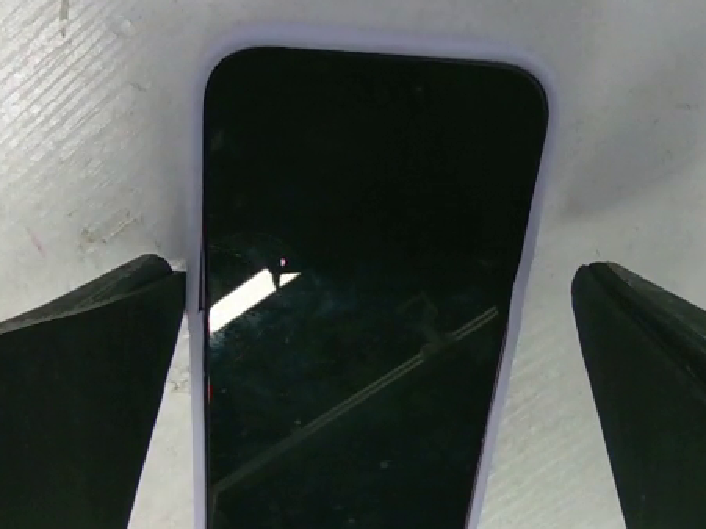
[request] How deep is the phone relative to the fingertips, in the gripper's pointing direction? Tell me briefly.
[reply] About 0.016m.
